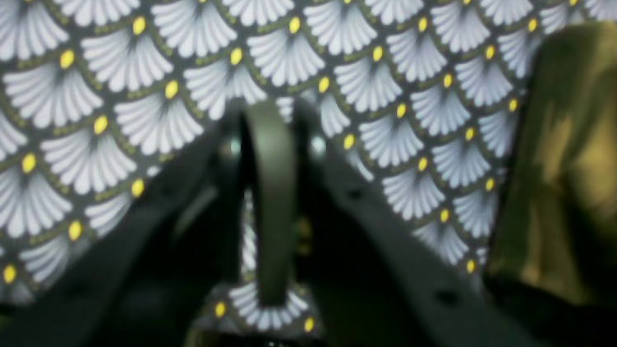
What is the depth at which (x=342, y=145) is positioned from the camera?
18.8 centimetres

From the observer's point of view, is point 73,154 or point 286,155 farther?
point 73,154

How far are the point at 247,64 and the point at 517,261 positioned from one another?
14.5 cm

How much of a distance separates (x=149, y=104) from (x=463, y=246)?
15.2cm

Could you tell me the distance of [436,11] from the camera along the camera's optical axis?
0.662ft

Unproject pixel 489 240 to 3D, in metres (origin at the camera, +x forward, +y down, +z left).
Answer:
(0.220, 0.031, -0.083)

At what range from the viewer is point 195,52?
165mm

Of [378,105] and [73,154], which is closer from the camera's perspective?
[73,154]

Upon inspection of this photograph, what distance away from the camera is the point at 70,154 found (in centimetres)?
15.2

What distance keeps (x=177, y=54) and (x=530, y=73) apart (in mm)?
165

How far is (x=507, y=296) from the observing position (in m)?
0.220

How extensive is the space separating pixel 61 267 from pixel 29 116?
5.5 centimetres

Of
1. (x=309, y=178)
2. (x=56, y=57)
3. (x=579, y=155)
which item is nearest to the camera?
(x=309, y=178)

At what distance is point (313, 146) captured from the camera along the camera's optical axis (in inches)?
3.86

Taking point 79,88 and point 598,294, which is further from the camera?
point 598,294

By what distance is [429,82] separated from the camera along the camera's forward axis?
0.202 meters

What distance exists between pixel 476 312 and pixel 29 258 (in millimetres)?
148

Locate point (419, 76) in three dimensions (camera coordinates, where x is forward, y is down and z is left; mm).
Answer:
(200, -42, -47)

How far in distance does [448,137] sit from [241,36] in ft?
0.336

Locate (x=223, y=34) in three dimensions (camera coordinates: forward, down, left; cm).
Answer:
(16.8, -5.4, 3.3)

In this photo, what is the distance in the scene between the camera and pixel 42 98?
5.83 inches

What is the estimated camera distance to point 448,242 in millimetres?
212

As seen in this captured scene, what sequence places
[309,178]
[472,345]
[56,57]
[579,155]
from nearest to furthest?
[472,345] → [309,178] → [56,57] → [579,155]
